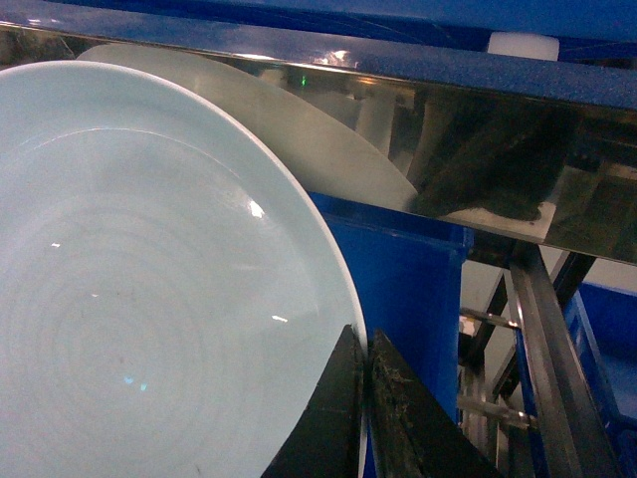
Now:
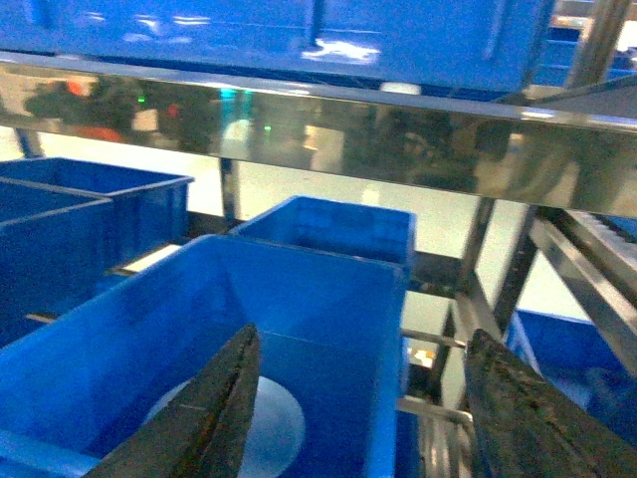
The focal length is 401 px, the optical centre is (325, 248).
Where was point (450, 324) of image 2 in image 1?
[500, 294]
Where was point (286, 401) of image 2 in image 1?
hidden
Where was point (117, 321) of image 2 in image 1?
hidden
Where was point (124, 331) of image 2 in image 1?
hidden
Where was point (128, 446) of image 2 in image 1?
on the gripper
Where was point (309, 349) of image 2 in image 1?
hidden
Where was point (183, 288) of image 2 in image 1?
hidden
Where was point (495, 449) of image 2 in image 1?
on the gripper
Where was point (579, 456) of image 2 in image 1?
on the gripper
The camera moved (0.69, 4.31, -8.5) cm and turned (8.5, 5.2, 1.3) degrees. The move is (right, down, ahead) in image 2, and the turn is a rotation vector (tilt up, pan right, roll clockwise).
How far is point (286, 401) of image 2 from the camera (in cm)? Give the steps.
Same point in image 1: hidden, so can't triangulate
Depth ≈ 52.1 cm
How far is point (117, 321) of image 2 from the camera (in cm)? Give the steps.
Same point in image 1: hidden, so can't triangulate
Depth ≈ 45.0 cm
